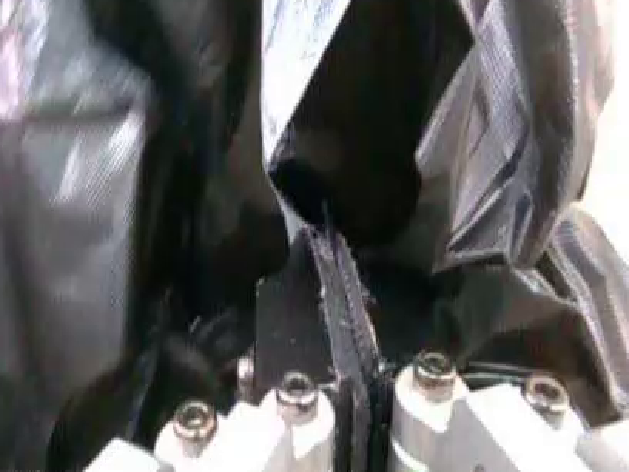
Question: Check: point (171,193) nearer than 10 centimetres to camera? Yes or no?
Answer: No.

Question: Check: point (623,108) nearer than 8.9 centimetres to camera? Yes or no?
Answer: No.

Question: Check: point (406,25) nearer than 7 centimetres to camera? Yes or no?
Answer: No.

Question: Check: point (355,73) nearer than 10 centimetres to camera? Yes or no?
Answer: No.

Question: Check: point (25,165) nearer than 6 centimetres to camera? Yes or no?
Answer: No.

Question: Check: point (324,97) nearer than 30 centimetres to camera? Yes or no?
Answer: Yes.

